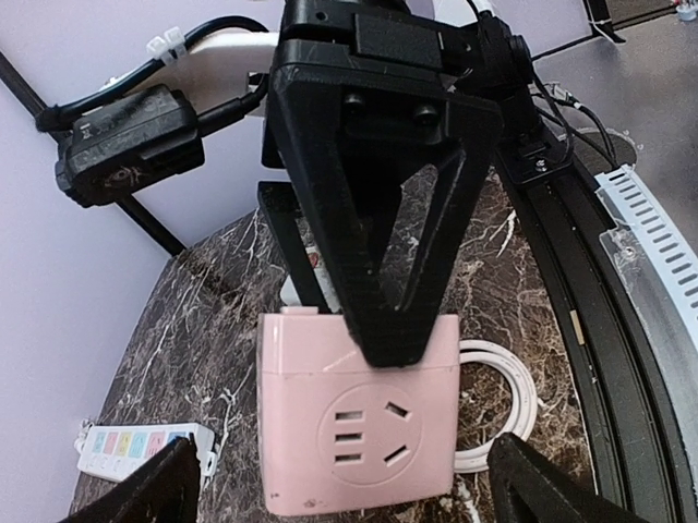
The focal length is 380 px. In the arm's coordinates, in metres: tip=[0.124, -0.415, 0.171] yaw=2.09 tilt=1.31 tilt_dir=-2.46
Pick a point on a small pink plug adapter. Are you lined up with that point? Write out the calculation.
Small pink plug adapter: at (357, 436)
Where the gripper would land, going straight down: (349, 461)
Error right in the image ≈ 0.003 m
Error up in the image ≈ 0.007 m
Image right, in the arm's axes = (cos(yaw), sin(yaw)) = (cos(2.09), sin(2.09)) = (-0.496, 0.868)
Image up, in the arm's axes = (-sin(yaw), cos(yaw)) = (-0.868, -0.496)
Move = error right × image right + error up × image up = 0.003 × (-0.496, 0.868) + 0.007 × (-0.868, -0.496) = (-0.008, -0.001) m
New position = tip + move = (0.124, -0.415) + (-0.008, -0.001) = (0.116, -0.416) m
Length of the move = √((-0.008)² + (-0.001)²) = 0.008 m
Lined up (within 0.02 m)? 0.008 < 0.02, so yes
